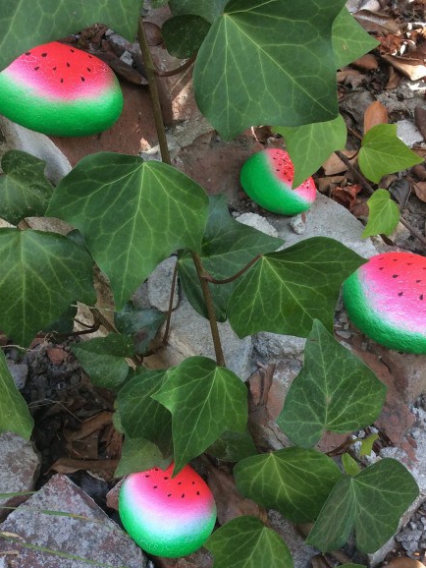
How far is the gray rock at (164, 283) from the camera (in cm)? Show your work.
Edges: (164, 260), (166, 311)
Actual size ≈ 4.2 cm
Apparent size = √((166 − 164)² + (311 − 260)²) = 51 px
Focal length ≈ 620 px
Distance from the camera = focal length × actual size / apparent size = 620 × 4.2 / 51 = 51.1 cm
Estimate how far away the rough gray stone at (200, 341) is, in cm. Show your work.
Edges: (170, 323), (253, 370)
Actual size ≈ 7.4 cm
Apparent size = √((253 − 170)² + (370 − 323)²) = 95 px
Distance from the camera = focal length × actual size / apparent size = 620 × 7.4 / 95 = 48.3 cm
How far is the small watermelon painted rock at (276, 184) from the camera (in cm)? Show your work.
Edges: (250, 156), (306, 211)
Actual size ≈ 6.7 cm
Apparent size = √((306 − 250)² + (211 − 156)²) = 78 px
Distance from the camera = focal length × actual size / apparent size = 620 × 6.7 / 78 = 53.3 cm
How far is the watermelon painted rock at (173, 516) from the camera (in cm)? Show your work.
Edges: (118, 511), (216, 511)
Actual size ≈ 6.7 cm
Apparent size = 216 − 118 = 98 px
Distance from the camera = focal length × actual size / apparent size = 620 × 6.7 / 98 = 42.4 cm
